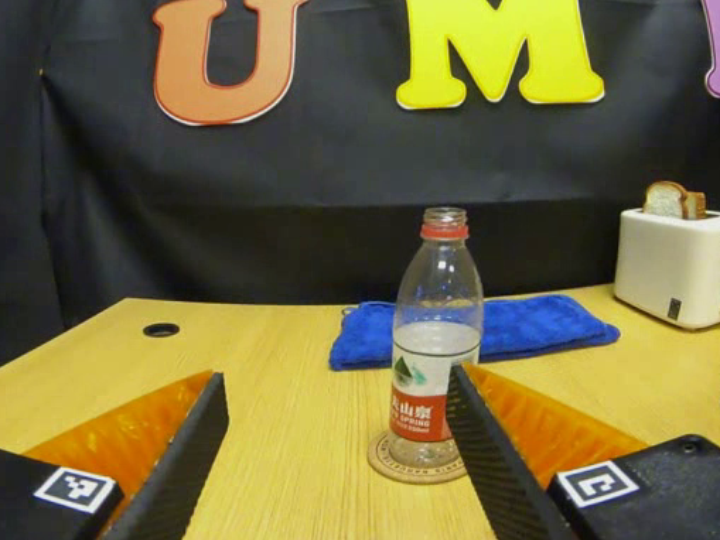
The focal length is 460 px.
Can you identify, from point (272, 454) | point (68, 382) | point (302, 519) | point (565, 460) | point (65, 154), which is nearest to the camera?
point (565, 460)

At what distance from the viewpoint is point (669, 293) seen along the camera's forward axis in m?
0.484

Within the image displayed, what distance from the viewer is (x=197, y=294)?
2.475 feet

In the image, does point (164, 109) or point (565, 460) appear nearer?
point (565, 460)

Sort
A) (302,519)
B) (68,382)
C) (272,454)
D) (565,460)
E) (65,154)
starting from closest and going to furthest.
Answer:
(565,460) → (302,519) → (272,454) → (68,382) → (65,154)

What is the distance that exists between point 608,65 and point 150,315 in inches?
33.20

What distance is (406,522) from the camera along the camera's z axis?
24.4 cm

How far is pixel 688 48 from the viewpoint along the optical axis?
0.491 metres

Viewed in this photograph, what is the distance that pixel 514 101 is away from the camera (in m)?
0.603

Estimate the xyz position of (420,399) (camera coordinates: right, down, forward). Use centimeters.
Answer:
(3.9, 9.8, 28.2)

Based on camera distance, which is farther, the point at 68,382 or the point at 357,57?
the point at 357,57

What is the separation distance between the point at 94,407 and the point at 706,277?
68.3cm

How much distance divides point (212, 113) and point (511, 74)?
0.486m

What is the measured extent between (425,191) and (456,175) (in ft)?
0.177

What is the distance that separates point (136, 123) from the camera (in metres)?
0.662

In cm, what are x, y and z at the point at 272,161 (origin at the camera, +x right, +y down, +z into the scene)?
(-13.7, -18.9, 66.8)

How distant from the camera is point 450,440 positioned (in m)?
0.298

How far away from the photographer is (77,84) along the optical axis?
63.4 cm

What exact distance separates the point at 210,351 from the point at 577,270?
1.854ft

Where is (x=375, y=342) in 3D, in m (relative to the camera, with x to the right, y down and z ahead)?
(0.018, 0.095, 0.504)

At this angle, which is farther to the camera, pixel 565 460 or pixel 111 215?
pixel 111 215

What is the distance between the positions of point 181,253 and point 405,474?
0.584 meters

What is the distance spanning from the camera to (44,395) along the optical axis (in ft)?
1.181
